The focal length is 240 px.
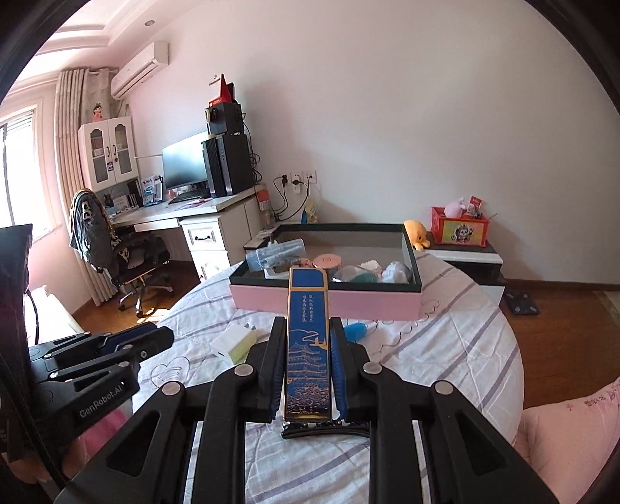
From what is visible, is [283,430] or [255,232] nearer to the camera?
[283,430]

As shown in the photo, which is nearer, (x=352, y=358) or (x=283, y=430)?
(x=352, y=358)

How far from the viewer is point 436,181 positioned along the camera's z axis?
1.219 meters

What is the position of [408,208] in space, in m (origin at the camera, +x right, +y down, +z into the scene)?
(0.639, -0.354, 1.354)

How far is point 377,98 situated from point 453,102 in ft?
1.558

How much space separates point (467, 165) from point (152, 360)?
1634mm

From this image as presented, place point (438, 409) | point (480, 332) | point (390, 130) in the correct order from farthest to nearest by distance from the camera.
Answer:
point (390, 130), point (480, 332), point (438, 409)

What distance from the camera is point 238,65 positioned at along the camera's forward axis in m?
1.193

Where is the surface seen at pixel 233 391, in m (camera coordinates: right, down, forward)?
(-0.022, 0.038, 0.063)

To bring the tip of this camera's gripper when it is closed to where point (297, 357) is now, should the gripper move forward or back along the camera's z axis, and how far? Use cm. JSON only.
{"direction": "back", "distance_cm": 3.6}

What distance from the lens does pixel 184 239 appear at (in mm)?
2070

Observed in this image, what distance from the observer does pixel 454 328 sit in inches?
10.46

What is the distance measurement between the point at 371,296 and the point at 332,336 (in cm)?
21.4

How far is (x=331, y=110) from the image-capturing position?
1.216 m

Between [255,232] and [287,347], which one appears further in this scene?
[255,232]

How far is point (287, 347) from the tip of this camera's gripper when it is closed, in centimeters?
3.4

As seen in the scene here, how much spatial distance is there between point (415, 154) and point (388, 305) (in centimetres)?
125.8

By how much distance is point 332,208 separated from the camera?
1511mm

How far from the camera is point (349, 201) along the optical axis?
145.6cm

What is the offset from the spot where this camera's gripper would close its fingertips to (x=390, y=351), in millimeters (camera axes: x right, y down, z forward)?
(101, 66, 131)

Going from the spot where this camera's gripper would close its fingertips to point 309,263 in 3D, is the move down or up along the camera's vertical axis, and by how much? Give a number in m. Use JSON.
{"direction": "up", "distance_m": 0.041}

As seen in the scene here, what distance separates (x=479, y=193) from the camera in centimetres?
114.4

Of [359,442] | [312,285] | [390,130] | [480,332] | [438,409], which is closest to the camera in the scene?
[438,409]

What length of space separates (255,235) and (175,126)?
4.083ft

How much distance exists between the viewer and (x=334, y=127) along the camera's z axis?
1.265 metres

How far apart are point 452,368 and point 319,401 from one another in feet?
0.720

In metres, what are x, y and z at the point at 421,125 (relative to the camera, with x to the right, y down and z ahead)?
(0.673, -0.813, 1.097)
